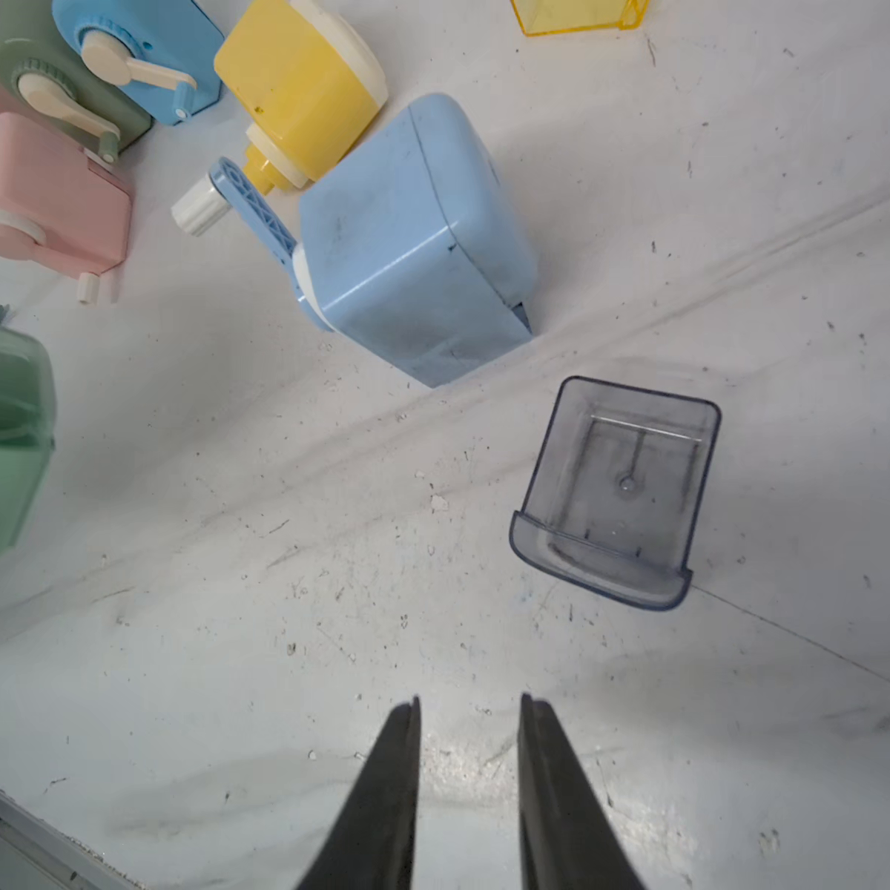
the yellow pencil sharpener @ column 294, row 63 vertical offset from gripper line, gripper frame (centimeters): 13.4 up
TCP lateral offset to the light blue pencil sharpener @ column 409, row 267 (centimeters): 1.9 left
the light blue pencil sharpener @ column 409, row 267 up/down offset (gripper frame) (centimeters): 6.6 up
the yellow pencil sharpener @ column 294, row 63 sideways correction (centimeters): 8.7 left
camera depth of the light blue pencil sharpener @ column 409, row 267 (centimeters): 14.9
